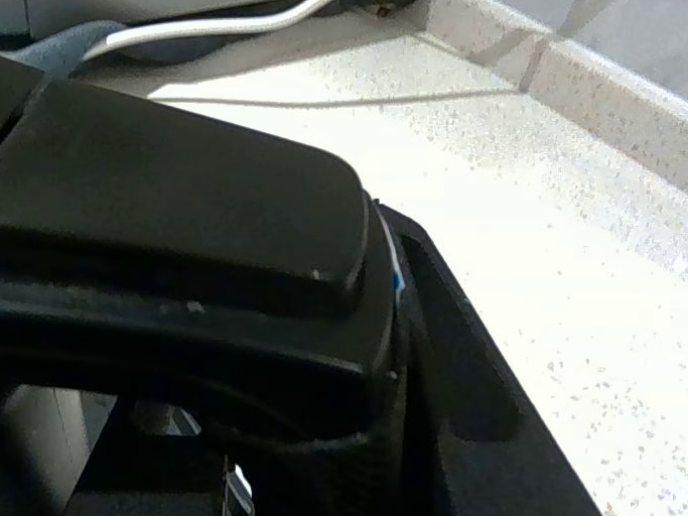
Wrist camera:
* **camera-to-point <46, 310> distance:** 61 mm
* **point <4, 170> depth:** 66 mm
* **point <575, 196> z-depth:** 430 mm
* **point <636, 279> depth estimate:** 378 mm
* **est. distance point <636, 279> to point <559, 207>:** 64 mm
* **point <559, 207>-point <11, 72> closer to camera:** point <11, 72>
